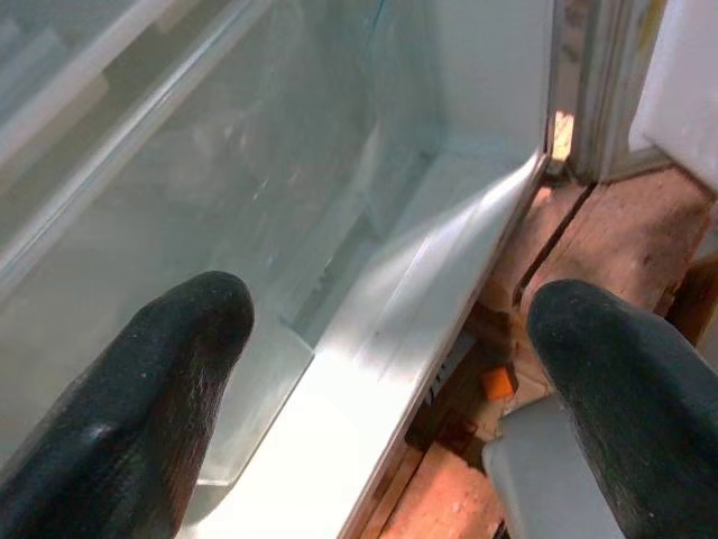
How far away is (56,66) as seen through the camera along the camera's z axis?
145 millimetres

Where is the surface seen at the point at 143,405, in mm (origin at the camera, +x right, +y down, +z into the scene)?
(-29, 18, 59)

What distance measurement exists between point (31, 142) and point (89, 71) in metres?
0.031

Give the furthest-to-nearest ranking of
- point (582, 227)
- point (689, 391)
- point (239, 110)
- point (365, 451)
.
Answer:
point (582, 227)
point (365, 451)
point (239, 110)
point (689, 391)

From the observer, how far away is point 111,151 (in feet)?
0.561

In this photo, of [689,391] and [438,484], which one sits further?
[438,484]

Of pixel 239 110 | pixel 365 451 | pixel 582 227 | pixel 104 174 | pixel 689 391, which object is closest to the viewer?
pixel 689 391

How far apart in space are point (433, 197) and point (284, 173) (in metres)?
0.154

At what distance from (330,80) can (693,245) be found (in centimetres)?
31.7

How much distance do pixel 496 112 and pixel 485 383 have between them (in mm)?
319

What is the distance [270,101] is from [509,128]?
219 millimetres

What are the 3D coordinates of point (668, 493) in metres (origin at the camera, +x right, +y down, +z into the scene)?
(0.043, 0.031, 0.063)

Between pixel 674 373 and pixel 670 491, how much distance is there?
1.6 centimetres

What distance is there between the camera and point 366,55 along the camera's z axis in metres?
0.284

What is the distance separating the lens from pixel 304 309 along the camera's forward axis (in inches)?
12.87

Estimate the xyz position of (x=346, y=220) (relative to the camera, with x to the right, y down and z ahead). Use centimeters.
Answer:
(-1.2, -3.6, 33.3)

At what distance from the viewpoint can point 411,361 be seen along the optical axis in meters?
0.322

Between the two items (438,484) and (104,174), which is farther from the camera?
(438,484)

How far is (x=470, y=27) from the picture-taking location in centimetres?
31.5

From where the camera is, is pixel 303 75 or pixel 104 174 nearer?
pixel 104 174

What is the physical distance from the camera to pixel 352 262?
0.358m

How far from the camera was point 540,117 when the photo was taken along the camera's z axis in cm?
35.4

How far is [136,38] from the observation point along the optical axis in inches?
6.44
